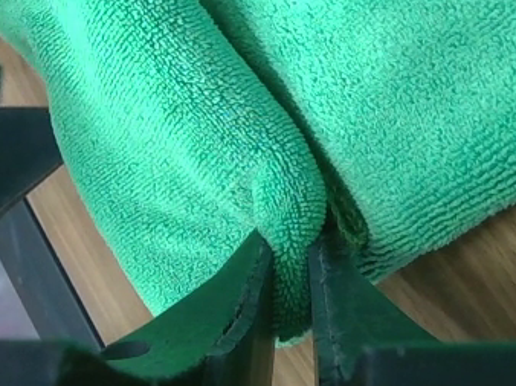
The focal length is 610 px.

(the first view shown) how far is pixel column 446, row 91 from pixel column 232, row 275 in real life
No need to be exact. 0.05 m
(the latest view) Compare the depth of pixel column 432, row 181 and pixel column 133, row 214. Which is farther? pixel column 133, row 214
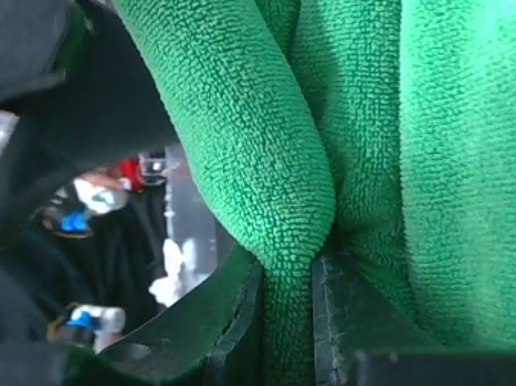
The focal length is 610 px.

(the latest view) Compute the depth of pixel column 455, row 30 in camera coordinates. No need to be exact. 0.11 m
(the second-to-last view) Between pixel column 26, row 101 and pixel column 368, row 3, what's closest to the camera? pixel column 368, row 3
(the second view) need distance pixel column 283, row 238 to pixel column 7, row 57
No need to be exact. 0.06 m
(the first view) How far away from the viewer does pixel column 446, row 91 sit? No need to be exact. 0.10 m
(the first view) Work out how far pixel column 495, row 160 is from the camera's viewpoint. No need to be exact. 0.10 m
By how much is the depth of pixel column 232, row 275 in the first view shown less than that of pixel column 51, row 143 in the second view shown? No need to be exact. 0.09 m
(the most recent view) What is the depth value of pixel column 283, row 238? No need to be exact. 0.12 m
